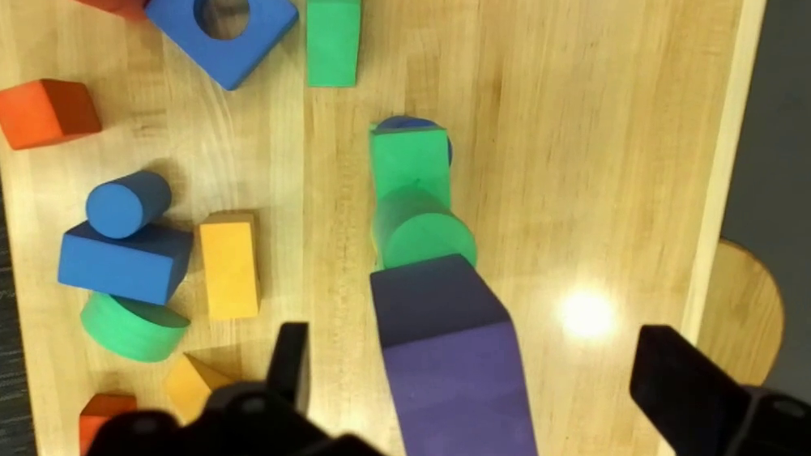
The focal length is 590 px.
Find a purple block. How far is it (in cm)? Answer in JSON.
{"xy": [452, 362], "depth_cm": 15.7}
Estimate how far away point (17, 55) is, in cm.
43.8
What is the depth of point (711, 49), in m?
0.477
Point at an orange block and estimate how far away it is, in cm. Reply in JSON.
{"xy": [45, 113], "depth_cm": 37.7}
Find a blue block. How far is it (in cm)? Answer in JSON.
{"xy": [229, 58], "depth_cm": 41.4}
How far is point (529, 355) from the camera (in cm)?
54.3
